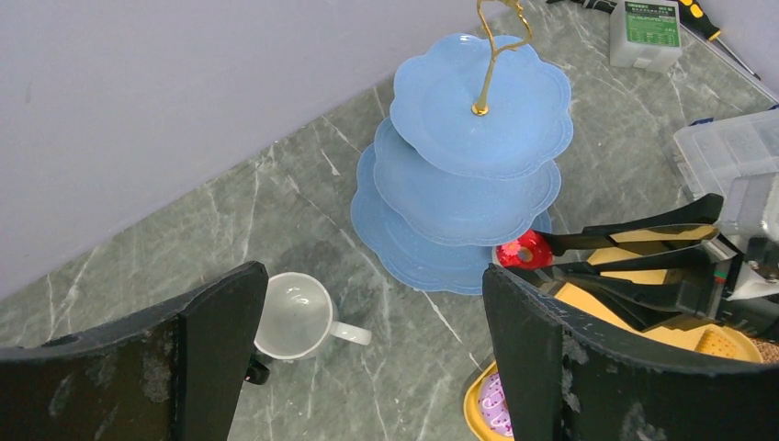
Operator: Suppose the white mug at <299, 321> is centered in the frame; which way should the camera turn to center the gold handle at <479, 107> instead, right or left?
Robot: right
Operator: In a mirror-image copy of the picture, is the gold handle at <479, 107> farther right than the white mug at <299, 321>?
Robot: no
